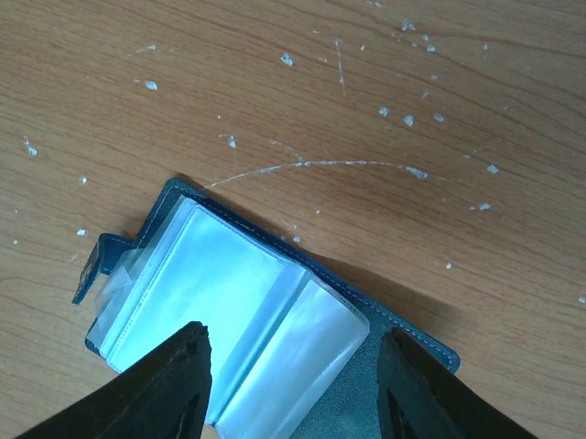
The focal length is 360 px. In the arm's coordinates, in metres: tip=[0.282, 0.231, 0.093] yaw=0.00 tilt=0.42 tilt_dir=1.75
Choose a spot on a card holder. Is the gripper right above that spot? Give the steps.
Card holder: pixel (229, 302)
Where the gripper would land: (311, 276)
Offset right in the image ≈ -0.039 m
Offset up in the image ≈ -0.012 m
Image right, in the arm's axes = (cos(yaw), sin(yaw)) = (cos(0.00), sin(0.00)) = (1.000, 0.000)
Image up, in the arm's axes = (-sin(yaw), cos(yaw)) = (0.000, 1.000)
Move = offset right × image right + offset up × image up = -0.039 × (1.000, 0.000) + (-0.012) × (0.000, 1.000) = (-0.039, -0.012) m
New position = tip + move = (0.282, 0.231) + (-0.039, -0.012) = (0.243, 0.219) m
Distance to move = √((-0.039)² + (-0.012)²) = 0.041 m
Lined up (within 0.02 m)? 0.041 ≥ 0.02, so no
